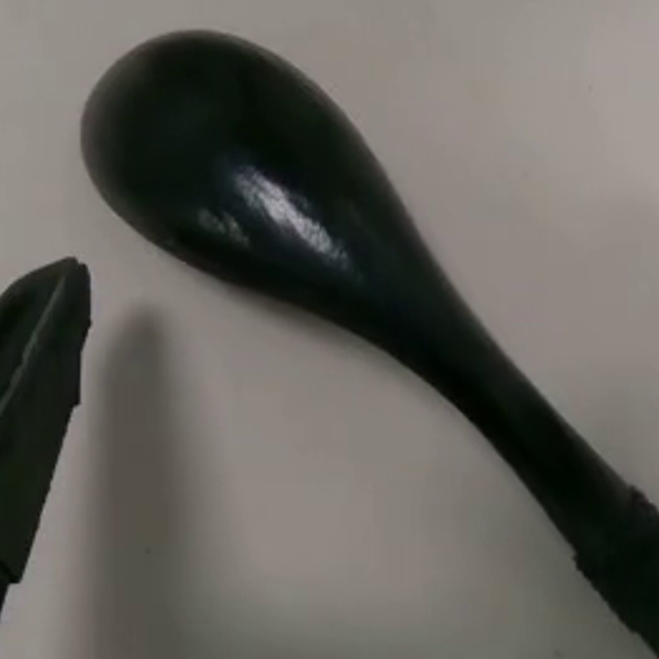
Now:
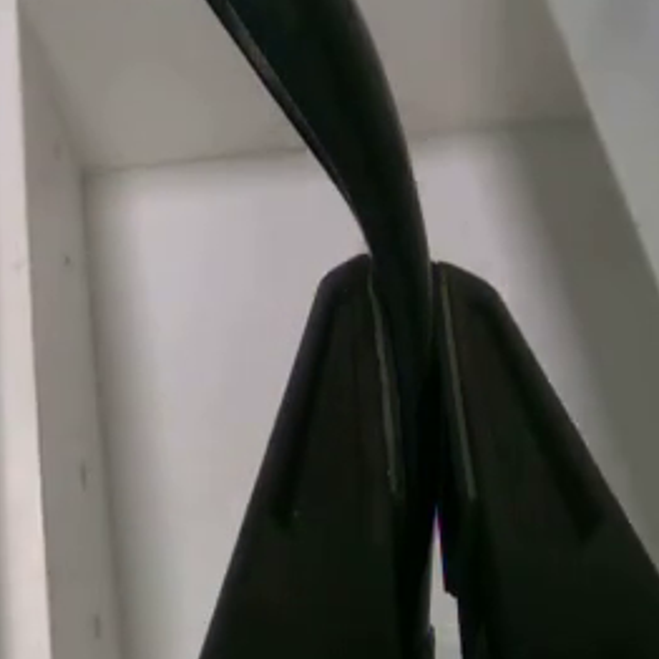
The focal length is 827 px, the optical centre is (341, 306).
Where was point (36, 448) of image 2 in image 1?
out of view
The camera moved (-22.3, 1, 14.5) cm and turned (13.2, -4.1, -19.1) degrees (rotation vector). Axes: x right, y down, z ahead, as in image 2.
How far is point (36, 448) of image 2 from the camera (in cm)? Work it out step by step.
In image 1: out of view, so can't triangulate
Depth ≈ 28.8 cm
